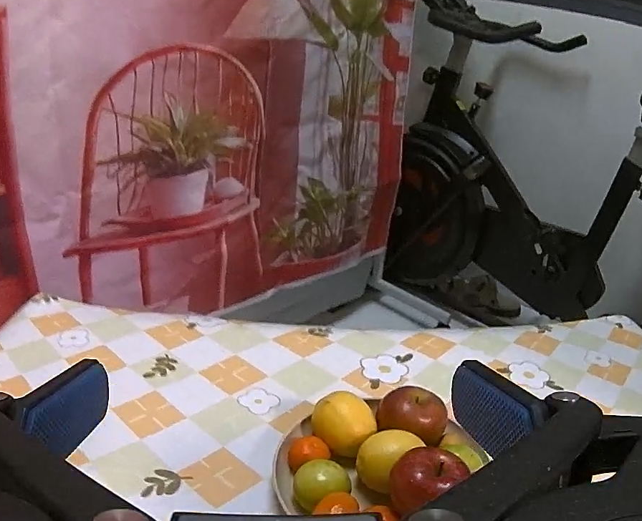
- The spot at pixel x=432, y=114 closer than the spot at pixel x=258, y=132? (Y/N)
= N
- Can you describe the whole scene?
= A plate of mixed fruit sits on a table covered with a checked, flowery cloth, with the gripper's jaws on either side. Behind the table are a printed hanging showing a red chair and potted plants, and a black exercise bike by a pale wall.
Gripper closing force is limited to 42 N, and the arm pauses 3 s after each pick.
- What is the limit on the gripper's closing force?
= The closing force is limited to 42 N.
- How far from the camera would you say the exercise bike near x=526, y=214 is (inches)? Just the number.
= 50.0
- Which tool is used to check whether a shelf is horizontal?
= A spirit level
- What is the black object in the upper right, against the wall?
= It is an exercise bike.
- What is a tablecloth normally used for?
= It is used to cover a table, protecting its surface and making it look nicer.
- Would you say the beige plate near x=284, y=471 sits under 7in away from the camera? (Y/N)
= N
